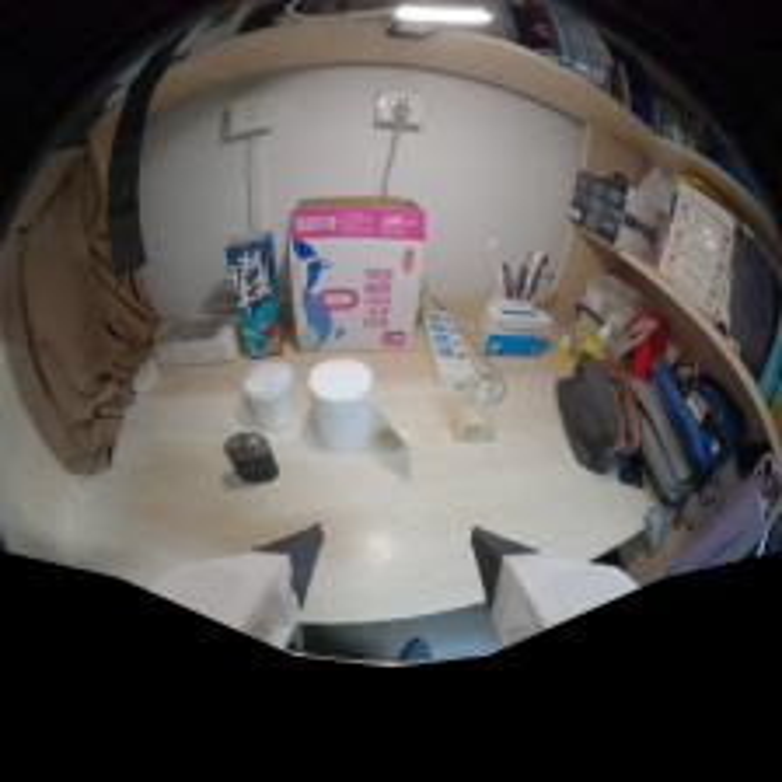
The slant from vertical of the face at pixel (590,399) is 11°.
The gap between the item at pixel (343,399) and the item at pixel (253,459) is 6.7 centimeters.
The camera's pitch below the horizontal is 44°.
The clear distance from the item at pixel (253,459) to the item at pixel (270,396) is 7.0 centimeters.
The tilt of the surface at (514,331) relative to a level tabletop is 90°.
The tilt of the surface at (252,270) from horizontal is 90°.
